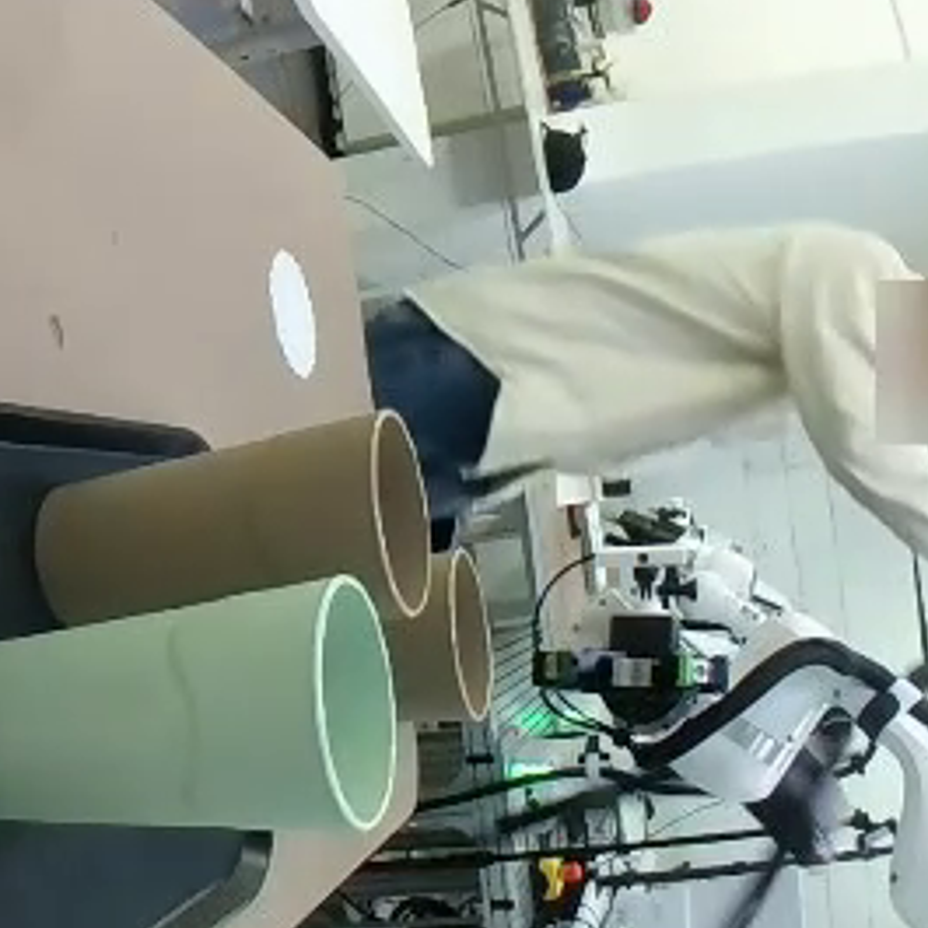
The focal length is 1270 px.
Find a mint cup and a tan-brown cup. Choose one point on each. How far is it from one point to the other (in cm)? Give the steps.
Mint cup: pixel (225, 712), depth ≈ 38.8 cm
Tan-brown cup: pixel (285, 509), depth ≈ 48.6 cm
Gap in the image plane ≈ 6.9 cm
Depth gap = 48.6 − 38.8 = 9.8 cm
Total distance = √(gap in the image plane² + depth gap²) = √(6.9² + 9.8²) = 12.0 cm
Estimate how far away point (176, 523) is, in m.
0.502
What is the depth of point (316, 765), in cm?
37.9
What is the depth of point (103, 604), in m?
0.522
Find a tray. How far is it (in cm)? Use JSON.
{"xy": [36, 922], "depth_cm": 51.5}
